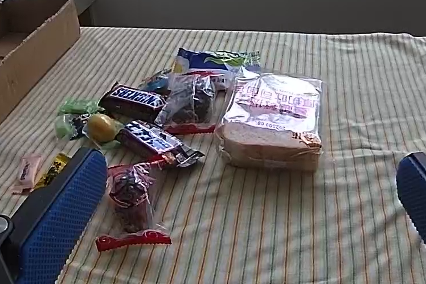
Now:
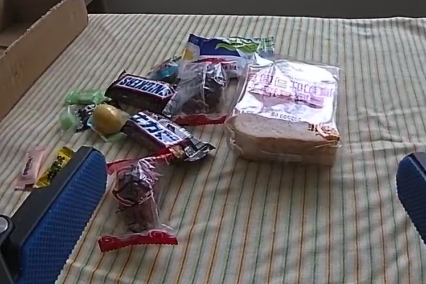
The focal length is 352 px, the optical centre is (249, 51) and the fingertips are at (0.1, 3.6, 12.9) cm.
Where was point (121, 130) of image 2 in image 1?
[114, 138]
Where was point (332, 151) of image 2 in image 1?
[315, 158]
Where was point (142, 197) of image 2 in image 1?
[137, 199]
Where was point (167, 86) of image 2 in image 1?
[158, 97]
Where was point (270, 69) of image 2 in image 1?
[256, 81]
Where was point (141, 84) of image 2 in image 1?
[133, 95]
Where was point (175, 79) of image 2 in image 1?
[166, 91]
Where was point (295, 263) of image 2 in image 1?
[282, 261]
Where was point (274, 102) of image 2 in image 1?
[260, 112]
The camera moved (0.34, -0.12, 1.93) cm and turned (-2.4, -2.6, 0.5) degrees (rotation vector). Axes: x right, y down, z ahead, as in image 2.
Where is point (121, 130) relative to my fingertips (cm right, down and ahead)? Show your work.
Same point in image 1: (114, 138)
Lens distortion: too large to triangulate
Depth by eye ≈ 28.6 cm
Right of the camera ≈ -11.2 cm
Down from the camera ≈ 6.9 cm
Offset = (right, down, depth) - fingertips = (-11.2, 6.9, 28.6) - (0.1, 3.6, 12.9) = (-11.3, 3.3, 15.7) cm
Between the fingers? no
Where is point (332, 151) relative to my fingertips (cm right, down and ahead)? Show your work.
Same point in image 1: (315, 158)
Lens distortion: small
With the camera's turn undone = (315, 158) rotated by (2.4, 2.6, -0.5) degrees = (332, 142)
Disparity in y = 142 - 151 = -9 px, too small to triangulate
Depth by eye ≈ 24.5 cm
Right of the camera ≈ 6.1 cm
Down from the camera ≈ 7.3 cm
Offset = (right, down, depth) - fingertips = (6.1, 7.3, 24.5) - (0.1, 3.6, 12.9) = (6.0, 3.7, 11.6) cm
Between the fingers? no
